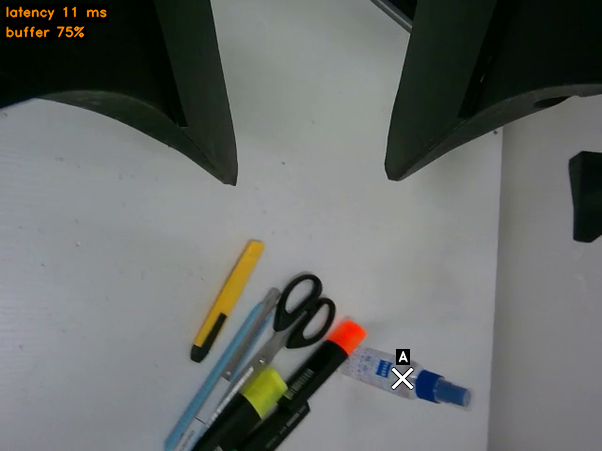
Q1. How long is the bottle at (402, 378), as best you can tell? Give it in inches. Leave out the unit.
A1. 4.4

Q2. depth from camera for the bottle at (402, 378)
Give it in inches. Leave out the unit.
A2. 12.2

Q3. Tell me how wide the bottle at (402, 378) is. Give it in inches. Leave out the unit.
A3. 1.2

